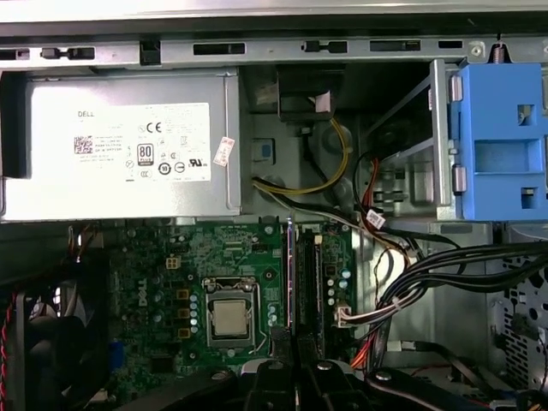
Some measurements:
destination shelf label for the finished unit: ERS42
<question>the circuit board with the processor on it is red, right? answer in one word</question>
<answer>green</answer>
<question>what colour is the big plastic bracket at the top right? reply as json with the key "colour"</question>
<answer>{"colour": "blue"}</answer>
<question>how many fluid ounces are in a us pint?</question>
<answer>16 fluid ounces</answer>
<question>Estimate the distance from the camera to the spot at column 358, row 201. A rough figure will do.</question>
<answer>282 mm</answer>
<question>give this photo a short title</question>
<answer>inside an open desktop computer</answer>
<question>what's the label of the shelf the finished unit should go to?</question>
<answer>ERS42</answer>
